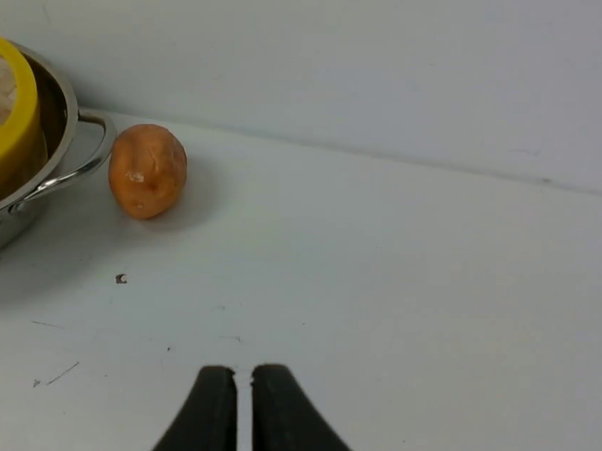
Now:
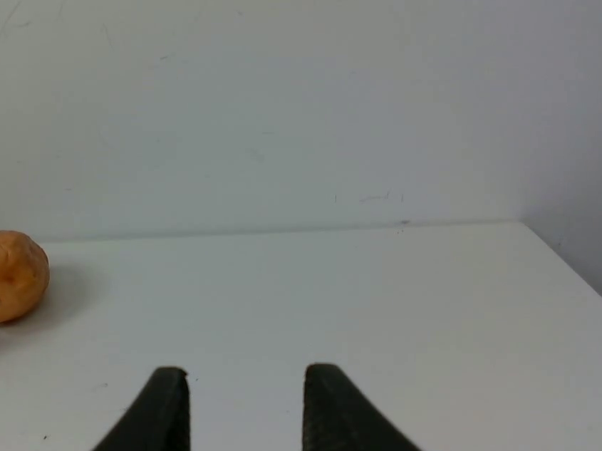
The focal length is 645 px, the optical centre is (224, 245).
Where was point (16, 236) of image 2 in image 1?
[163, 140]
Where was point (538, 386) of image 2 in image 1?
out of view
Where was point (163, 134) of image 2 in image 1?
[323, 47]
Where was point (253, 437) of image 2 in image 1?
[345, 397]
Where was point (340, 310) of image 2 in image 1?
[453, 278]
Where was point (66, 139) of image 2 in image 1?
[224, 32]
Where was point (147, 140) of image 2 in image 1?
[305, 49]
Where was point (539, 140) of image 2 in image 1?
out of view
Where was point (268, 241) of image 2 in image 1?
[400, 174]
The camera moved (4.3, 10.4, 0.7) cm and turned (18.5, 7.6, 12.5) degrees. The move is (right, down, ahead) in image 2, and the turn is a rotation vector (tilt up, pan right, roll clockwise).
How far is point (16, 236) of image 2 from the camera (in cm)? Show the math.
Same point in image 1: (163, 140)
Lens distortion: small
Corrected for the turn = (163, 140) rotated by (-18.5, -7.6, -12.5) degrees = (76, 375)
Shift in y = 375 - 236 = 139 px
Pixels from centre = 375 - 245 = 130 px
Depth = (focal length * move down - pixels from centre * move ahead) / shift = (645 * 10.4 - 130 * 0.7) / 139 = (6708 - 91) / 139 = 6617 / 139 = 47.6 cm
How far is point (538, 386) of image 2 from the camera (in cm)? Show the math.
Same point in image 1: out of view, so can't triangulate
Estimated depth ≈ 40.2 cm
